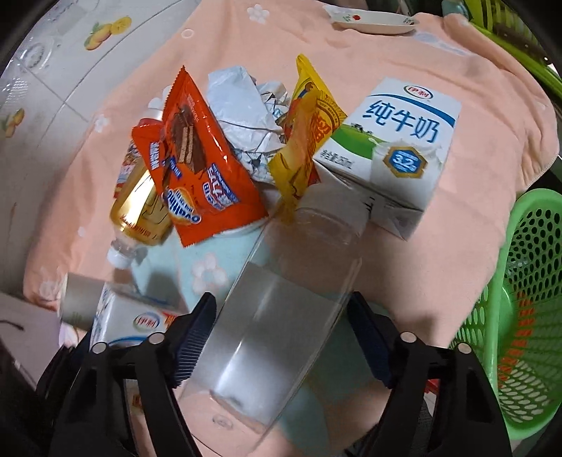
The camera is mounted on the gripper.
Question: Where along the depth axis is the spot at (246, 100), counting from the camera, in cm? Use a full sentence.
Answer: The distance between the lens and the spot at (246, 100) is 11.0 cm.

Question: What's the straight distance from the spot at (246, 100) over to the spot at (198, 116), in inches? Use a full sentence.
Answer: Measured in 3D, the distance from the spot at (246, 100) to the spot at (198, 116) is 1.2 in.

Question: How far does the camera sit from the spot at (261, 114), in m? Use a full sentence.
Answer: The camera is separated from the spot at (261, 114) by 0.112 m.

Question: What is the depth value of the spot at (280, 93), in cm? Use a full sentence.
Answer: Seen from the camera, the spot at (280, 93) lies at a depth of 12.3 cm.

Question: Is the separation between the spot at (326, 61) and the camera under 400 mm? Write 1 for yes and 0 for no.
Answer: 1

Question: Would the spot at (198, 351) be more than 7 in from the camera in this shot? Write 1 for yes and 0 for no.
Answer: 0

